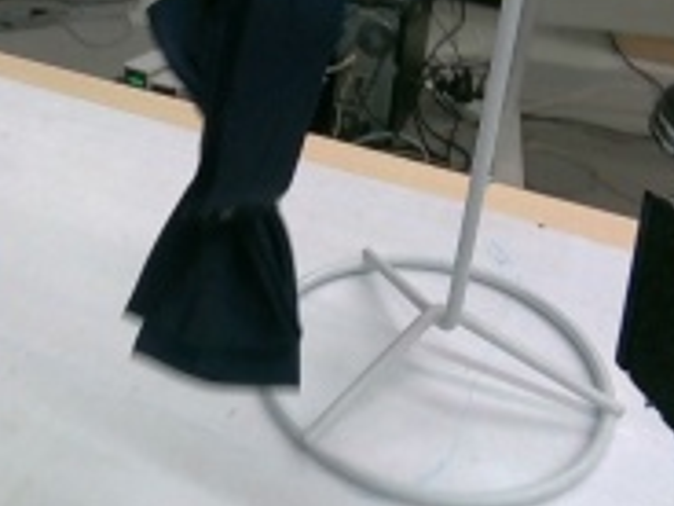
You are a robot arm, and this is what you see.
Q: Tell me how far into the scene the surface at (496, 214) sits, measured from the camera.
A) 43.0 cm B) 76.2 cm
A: A) 43.0 cm
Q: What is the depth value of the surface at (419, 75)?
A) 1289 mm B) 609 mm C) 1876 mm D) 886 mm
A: C) 1876 mm
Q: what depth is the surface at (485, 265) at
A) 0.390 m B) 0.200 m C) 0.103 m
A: A) 0.390 m
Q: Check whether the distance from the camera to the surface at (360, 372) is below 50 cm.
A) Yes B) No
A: A) Yes
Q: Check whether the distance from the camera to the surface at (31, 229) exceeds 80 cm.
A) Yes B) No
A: B) No
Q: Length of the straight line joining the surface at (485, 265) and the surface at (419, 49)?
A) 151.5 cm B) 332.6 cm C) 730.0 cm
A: A) 151.5 cm
